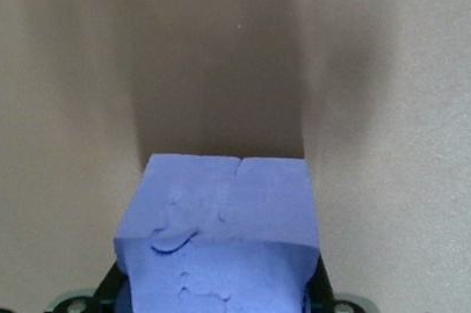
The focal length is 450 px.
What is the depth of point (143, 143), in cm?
19.9
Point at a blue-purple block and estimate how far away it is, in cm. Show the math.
Pixel: (217, 237)
Opposite edges: (123, 270), (313, 270)
Size in pixels = 313 - 123 = 190 px
Real size ≈ 5.7 cm
Depth = focal length · real size / size in pixels = 450 · 5.7 / 190 = 13.5 cm
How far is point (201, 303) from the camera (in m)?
0.13
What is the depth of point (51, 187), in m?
0.22
